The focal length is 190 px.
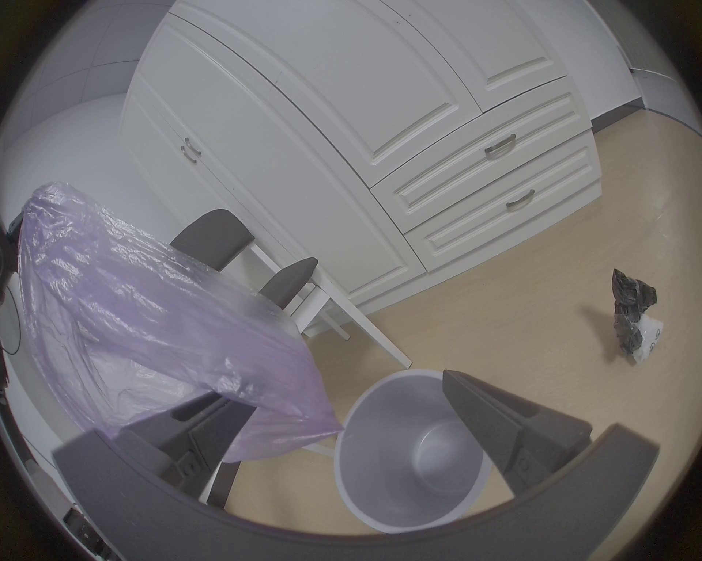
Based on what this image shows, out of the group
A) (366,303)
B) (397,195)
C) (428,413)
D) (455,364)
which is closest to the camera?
(428,413)

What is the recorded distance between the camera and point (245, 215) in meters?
0.666

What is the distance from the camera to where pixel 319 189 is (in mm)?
563

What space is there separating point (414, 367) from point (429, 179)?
556 mm

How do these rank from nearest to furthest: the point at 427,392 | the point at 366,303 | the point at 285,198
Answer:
1. the point at 427,392
2. the point at 285,198
3. the point at 366,303

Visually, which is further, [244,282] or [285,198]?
[244,282]

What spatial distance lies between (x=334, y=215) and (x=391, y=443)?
637 mm

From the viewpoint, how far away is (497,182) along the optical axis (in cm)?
43.4

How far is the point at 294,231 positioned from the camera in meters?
0.675

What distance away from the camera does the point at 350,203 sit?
22.69 inches

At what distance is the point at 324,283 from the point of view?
1.332 ft

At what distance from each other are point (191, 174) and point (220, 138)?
0.235m

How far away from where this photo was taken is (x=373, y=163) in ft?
1.606

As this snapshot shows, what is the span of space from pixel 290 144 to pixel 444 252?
2.009 feet

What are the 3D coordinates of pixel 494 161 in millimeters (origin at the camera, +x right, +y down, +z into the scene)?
(406, -339, 400)

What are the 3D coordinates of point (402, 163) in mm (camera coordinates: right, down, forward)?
(145, -332, 473)

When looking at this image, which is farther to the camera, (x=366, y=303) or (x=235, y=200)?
(x=366, y=303)

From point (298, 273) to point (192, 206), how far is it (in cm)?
76.6

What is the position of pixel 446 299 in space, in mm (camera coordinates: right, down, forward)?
(341, 65, 631)

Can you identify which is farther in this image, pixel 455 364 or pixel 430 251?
pixel 430 251

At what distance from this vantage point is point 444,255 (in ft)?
2.044

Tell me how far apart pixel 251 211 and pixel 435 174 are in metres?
0.647

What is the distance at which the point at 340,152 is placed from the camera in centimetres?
48.3
